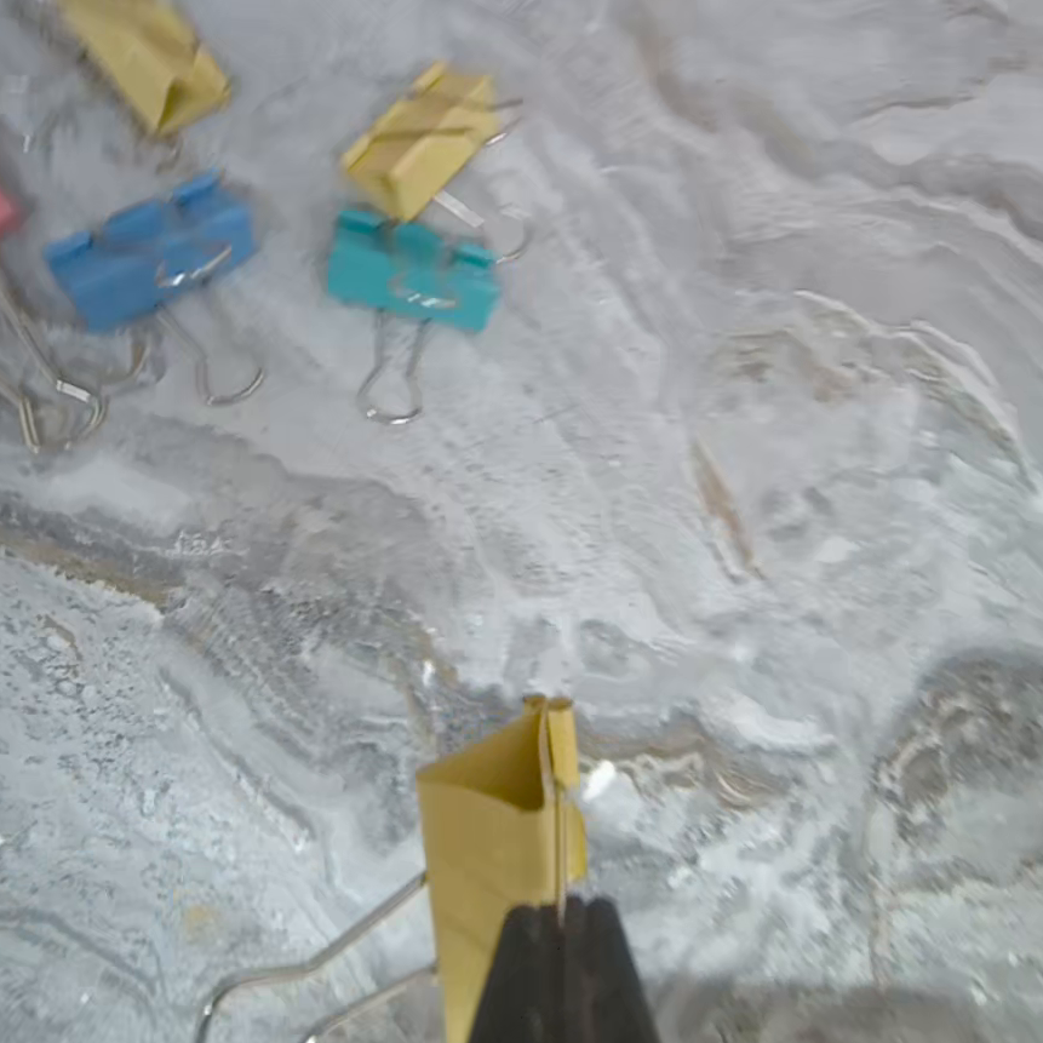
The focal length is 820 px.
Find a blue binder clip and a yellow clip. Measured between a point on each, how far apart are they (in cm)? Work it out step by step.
Blue binder clip: at (172, 244), depth ~ 22.1 cm
Yellow clip: at (139, 41), depth ~ 23.3 cm
Gap in the image plane ~ 5.9 cm
Depth gap = 23.3 - 22.1 = 1.2 cm
Total distance = sqrt(gap in the image plane**2 + depth gap**2) = sqrt(5.9**2 + 1.2**2) = 6.0 cm
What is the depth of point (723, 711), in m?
0.266
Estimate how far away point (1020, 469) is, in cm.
32.8
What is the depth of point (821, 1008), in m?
0.258
